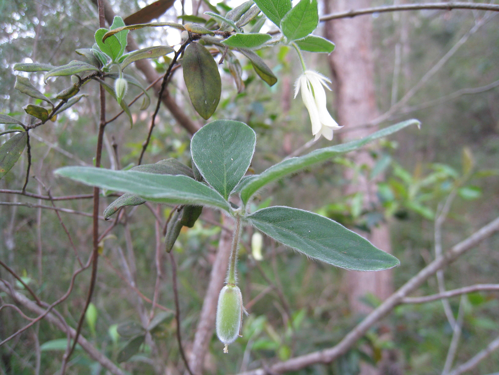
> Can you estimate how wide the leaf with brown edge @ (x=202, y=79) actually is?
I'd estimate 1.2 cm.
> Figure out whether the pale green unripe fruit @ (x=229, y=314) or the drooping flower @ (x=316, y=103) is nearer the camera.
The pale green unripe fruit sits closer.
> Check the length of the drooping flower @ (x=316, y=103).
Around 2.7 cm long.
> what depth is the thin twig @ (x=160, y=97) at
13.0 cm from the camera.
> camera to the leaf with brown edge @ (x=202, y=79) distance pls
Its depth is about 11.8 cm.
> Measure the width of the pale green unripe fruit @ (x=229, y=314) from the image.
That'd be about 0.7 cm.
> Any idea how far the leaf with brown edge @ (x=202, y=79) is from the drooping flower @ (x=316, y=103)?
4.3 cm
